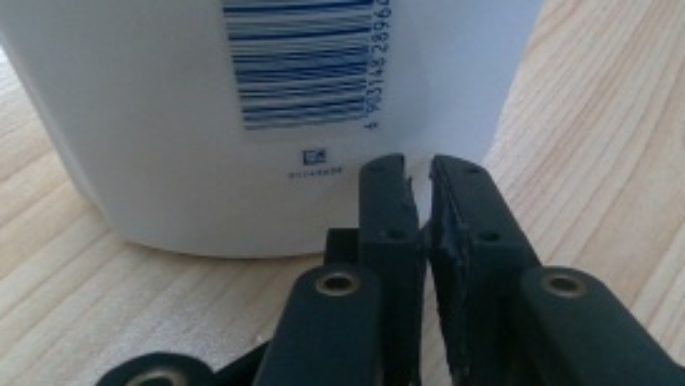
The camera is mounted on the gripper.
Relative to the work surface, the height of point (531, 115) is 0 cm.
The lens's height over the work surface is 12 cm.
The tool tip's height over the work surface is 3 cm.
